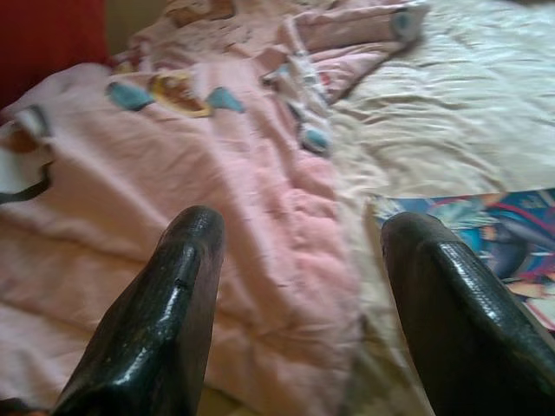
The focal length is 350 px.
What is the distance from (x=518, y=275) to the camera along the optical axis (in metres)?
0.285

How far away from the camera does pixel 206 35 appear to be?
707mm

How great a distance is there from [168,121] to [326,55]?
1.263 feet

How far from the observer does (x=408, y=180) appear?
395 millimetres

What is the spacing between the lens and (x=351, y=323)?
0.808 feet

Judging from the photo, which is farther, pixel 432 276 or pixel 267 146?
pixel 267 146

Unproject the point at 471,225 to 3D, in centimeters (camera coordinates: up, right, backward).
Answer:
(-1.7, 18.4, -32.6)

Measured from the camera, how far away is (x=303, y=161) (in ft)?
1.228

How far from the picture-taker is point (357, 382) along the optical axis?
0.808 feet

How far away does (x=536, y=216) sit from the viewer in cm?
33.1

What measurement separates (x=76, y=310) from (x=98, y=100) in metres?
0.192

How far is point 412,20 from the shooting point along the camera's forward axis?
675mm

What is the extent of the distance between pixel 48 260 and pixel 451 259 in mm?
260

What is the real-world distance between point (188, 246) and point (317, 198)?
0.276 m

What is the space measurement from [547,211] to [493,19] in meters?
0.751

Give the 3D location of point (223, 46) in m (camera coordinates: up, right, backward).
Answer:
(0.306, -0.102, -0.650)

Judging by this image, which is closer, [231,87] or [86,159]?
[86,159]

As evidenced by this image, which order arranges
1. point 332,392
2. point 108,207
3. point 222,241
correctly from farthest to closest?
point 108,207 → point 332,392 → point 222,241

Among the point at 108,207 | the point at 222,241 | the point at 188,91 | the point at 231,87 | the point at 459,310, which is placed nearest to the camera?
the point at 459,310

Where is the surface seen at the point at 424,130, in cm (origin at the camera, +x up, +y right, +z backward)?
(10.6, 20.1, -46.9)

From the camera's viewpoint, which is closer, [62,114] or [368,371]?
[368,371]

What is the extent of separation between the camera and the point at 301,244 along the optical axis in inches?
11.26

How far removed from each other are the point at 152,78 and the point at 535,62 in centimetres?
71.2
